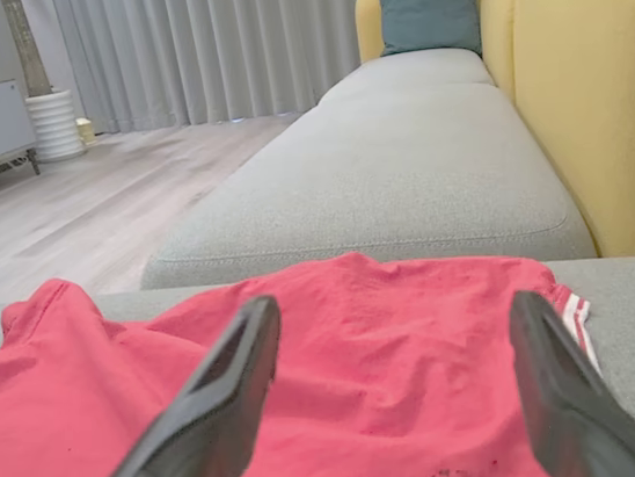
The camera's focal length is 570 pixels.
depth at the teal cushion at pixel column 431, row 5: 102.8 in
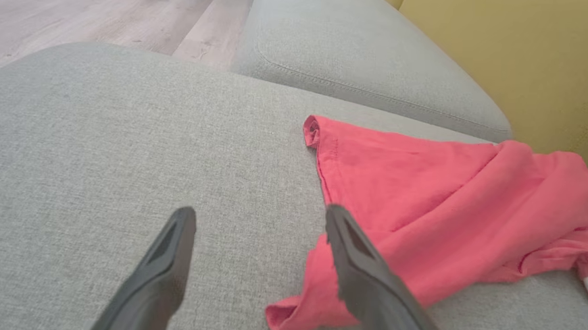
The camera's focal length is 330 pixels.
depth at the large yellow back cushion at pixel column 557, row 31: 28.1 in
